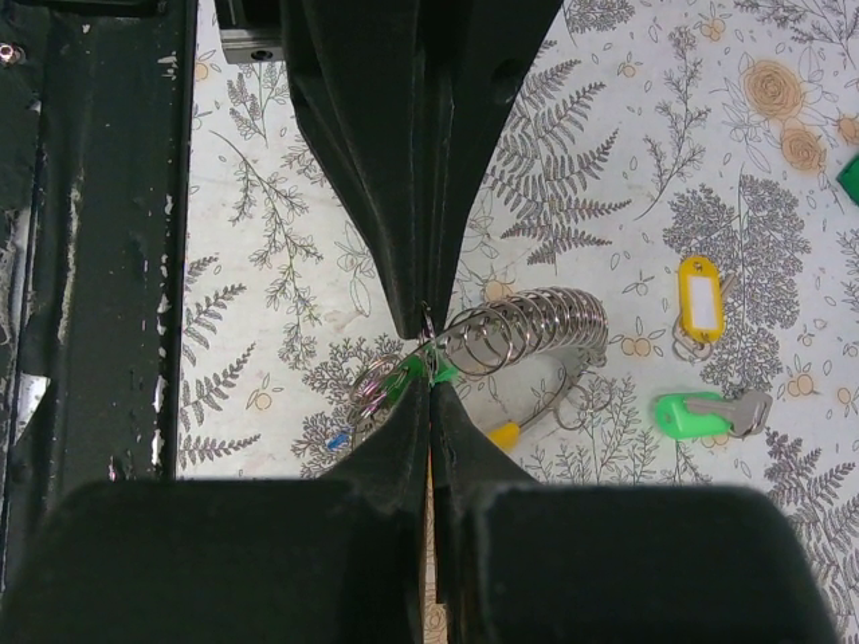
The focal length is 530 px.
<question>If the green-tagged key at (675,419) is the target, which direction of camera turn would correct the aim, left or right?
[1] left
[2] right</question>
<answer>[2] right</answer>
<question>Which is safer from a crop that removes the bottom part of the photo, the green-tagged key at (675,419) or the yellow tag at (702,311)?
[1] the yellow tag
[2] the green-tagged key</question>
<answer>[1] the yellow tag</answer>
